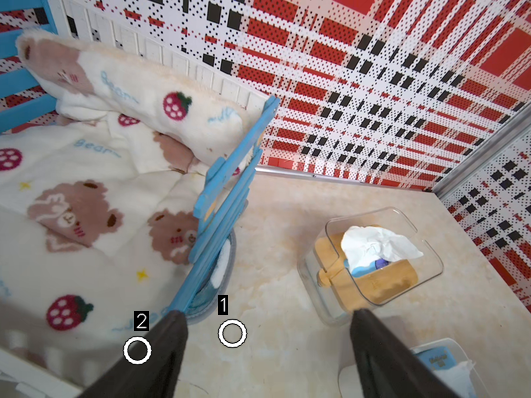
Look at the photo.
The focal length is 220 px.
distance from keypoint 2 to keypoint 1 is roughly 25.5 cm
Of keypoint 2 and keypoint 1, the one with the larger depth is keypoint 1.
